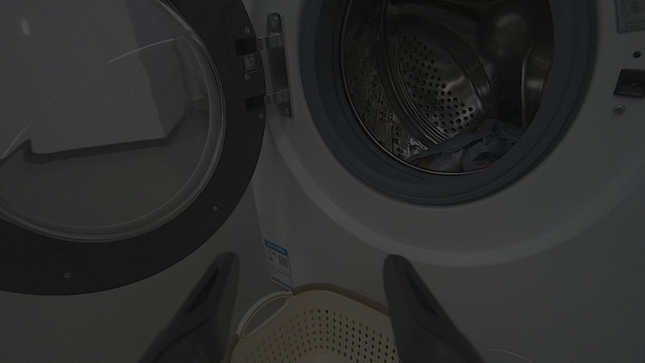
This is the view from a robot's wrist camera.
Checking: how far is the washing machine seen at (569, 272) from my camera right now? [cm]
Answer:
about 36.5 cm
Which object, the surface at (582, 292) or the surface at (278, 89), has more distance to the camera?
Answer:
the surface at (278, 89)
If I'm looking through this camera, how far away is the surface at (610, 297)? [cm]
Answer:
about 35.0 cm
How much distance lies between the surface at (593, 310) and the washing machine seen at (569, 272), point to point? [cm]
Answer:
about 4.6 cm
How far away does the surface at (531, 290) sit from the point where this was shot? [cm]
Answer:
about 39.6 cm
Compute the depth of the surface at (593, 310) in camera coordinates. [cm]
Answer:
about 36.5 cm
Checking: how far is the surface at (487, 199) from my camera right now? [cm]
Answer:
about 41.0 cm
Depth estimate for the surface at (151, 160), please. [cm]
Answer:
about 41.6 cm
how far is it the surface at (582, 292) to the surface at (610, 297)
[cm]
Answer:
about 2.3 cm
